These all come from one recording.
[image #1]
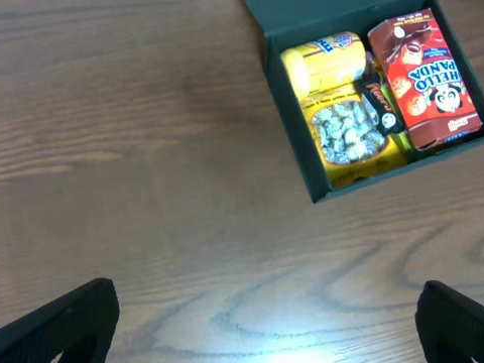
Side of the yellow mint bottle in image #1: right.
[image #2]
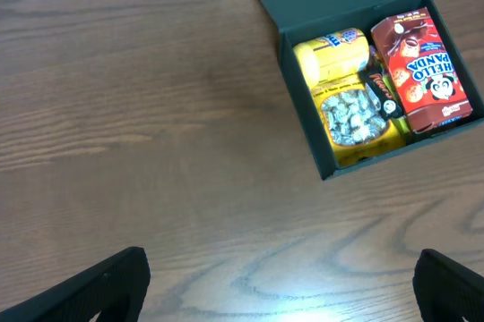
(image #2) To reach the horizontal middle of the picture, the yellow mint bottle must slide left.
